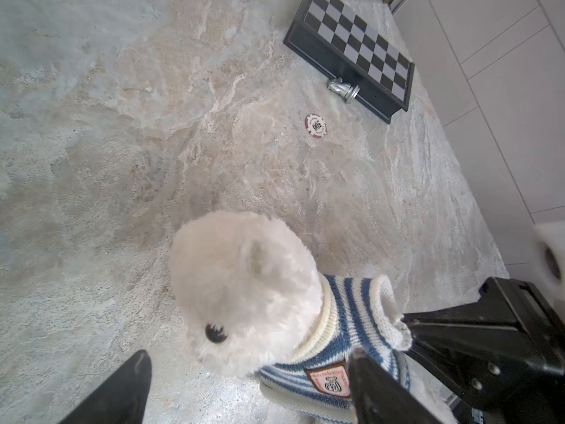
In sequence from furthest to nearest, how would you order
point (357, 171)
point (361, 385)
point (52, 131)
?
point (357, 171) → point (52, 131) → point (361, 385)

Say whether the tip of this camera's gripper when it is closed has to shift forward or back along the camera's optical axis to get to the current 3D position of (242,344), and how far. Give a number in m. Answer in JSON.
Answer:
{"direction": "forward", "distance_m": 0.050}

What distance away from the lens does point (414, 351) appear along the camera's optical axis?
196mm

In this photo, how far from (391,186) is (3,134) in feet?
1.776

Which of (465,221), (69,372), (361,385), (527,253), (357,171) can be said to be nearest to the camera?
(361,385)

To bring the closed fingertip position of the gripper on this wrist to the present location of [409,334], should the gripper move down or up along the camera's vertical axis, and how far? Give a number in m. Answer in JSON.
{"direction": "down", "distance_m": 0.029}

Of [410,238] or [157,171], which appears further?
[410,238]

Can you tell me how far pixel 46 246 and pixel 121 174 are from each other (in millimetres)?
98

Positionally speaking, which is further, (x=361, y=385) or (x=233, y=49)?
(x=233, y=49)

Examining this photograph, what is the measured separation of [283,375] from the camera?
19.3 centimetres

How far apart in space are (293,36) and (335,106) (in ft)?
0.420

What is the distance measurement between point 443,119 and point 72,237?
775 millimetres

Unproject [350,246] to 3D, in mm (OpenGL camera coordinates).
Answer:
(101, -51, -383)

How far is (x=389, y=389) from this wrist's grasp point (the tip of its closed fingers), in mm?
50

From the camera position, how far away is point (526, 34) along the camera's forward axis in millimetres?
530

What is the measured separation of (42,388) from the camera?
0.563ft

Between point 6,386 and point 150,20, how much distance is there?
1.374 feet

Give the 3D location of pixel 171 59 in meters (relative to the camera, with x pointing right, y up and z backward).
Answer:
(-0.155, 0.196, -0.317)

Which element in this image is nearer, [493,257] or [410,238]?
[410,238]

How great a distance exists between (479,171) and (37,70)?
32.21 inches

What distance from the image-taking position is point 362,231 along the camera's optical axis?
0.403 metres

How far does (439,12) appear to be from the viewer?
2.016 ft

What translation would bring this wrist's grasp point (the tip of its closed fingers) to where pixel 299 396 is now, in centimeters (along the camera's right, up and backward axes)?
(2.9, -8.9, -10.5)

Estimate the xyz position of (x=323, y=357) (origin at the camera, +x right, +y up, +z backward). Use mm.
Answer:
(28, -97, -170)

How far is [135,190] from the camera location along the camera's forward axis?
251 mm

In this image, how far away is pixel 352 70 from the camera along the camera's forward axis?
44.7cm

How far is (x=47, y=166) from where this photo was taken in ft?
0.707
